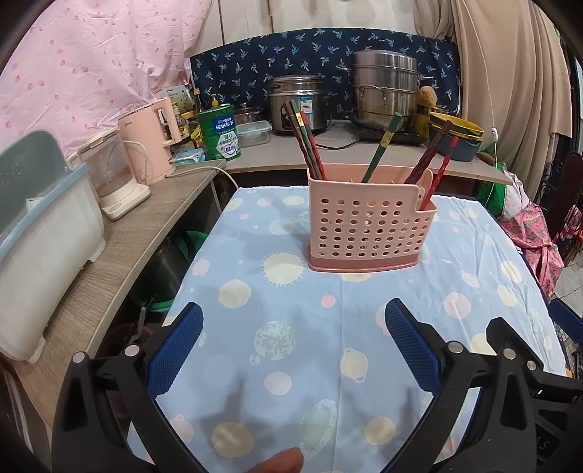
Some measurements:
the surface at (309, 91) vs the surface at (236, 246) farther: the surface at (309, 91)
distant one of the surface at (258, 248), the surface at (391, 263): the surface at (258, 248)
the surface at (348, 114) vs the surface at (210, 218) closest: the surface at (210, 218)
depth of the surface at (292, 134): 85.5 centimetres
